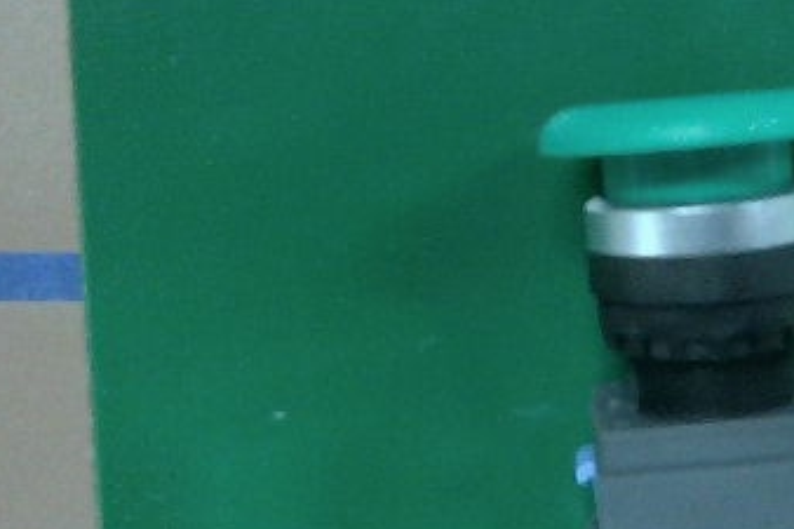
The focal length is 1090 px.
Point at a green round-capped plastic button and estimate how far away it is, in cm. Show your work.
Location: (715, 146)
Opposite edges: (695, 98), (704, 203)
Span in the image = sqrt((704 - 695)^2 + (203 - 98)^2) = 105 px
Physical span ≈ 1.3 cm
Depth = focal length * physical span / span in the image = 1090 * 1.3 / 105 = 13.5 cm
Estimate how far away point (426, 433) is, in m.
0.15
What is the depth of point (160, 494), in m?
0.15
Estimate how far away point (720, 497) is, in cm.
13.2
